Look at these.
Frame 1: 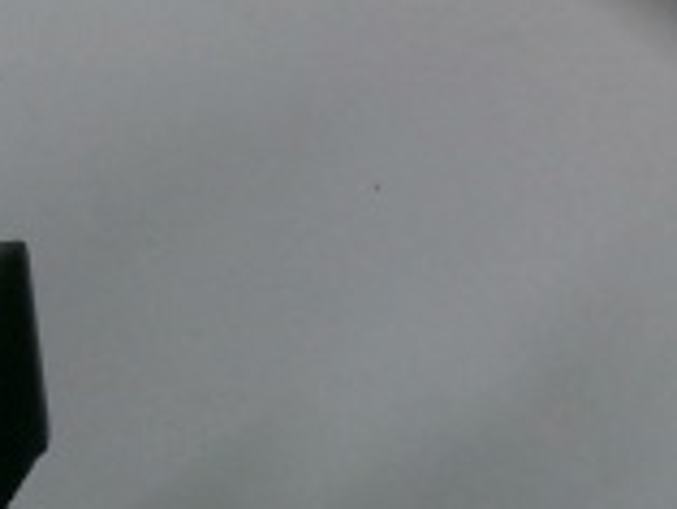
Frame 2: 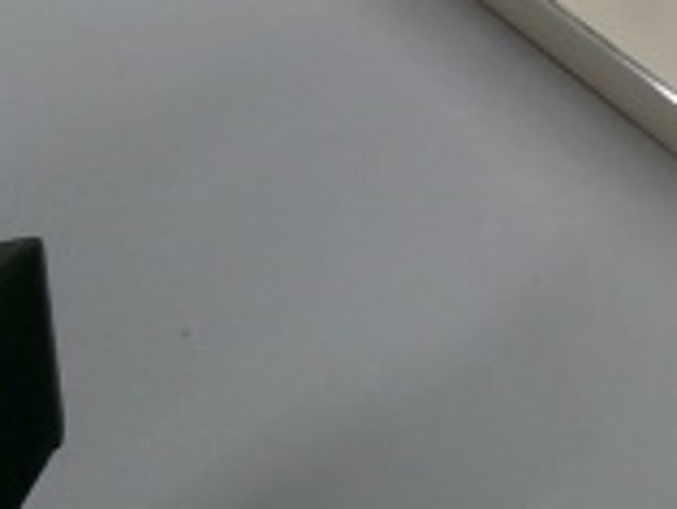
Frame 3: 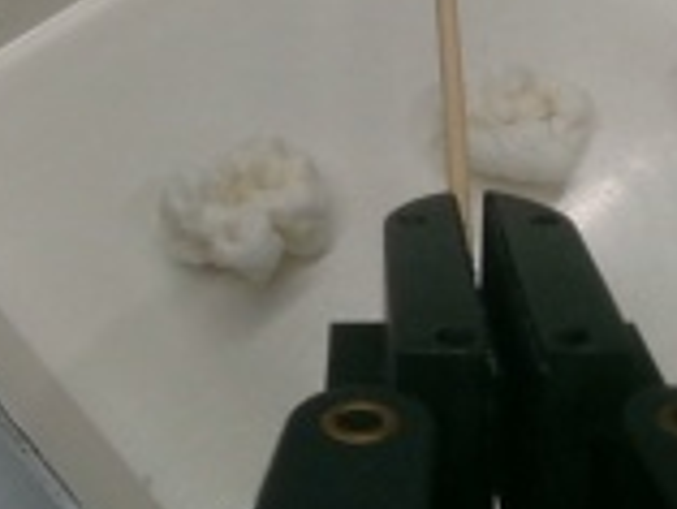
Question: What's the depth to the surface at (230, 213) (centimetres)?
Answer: About 13.6 centimetres.

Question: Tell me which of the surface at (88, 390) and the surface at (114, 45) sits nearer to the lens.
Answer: The surface at (88, 390).

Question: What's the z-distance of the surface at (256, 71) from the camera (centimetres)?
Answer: About 16.6 centimetres.

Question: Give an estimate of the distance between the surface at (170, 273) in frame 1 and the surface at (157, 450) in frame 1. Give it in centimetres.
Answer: About 3.0 centimetres.

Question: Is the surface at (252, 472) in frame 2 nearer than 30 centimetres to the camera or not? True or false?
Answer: True.

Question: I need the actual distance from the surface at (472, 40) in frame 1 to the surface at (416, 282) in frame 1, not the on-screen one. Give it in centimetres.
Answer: About 6.0 centimetres.

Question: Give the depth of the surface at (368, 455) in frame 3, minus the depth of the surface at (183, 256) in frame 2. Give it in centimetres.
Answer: -9.2 centimetres.

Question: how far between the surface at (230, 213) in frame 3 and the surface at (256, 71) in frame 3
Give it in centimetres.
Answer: About 4.0 centimetres.

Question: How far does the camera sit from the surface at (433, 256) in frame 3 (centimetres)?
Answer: About 9.1 centimetres.

